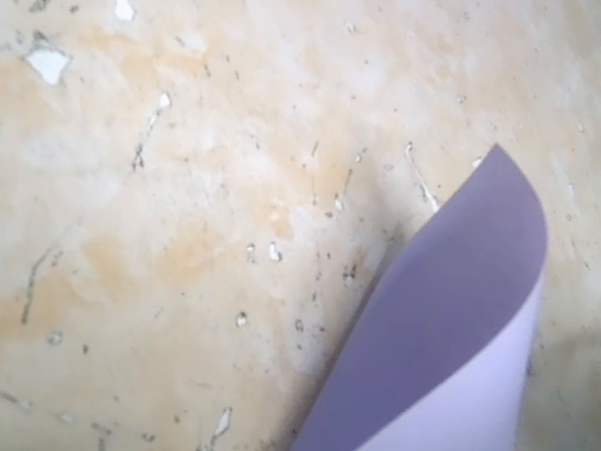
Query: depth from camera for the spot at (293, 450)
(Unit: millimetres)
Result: 101 mm
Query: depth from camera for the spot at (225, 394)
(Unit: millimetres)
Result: 96 mm
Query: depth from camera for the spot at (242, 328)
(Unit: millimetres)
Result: 102 mm
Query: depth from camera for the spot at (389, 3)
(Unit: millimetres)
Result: 169 mm
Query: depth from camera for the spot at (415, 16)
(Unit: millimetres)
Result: 177 mm
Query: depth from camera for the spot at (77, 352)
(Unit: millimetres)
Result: 80 mm
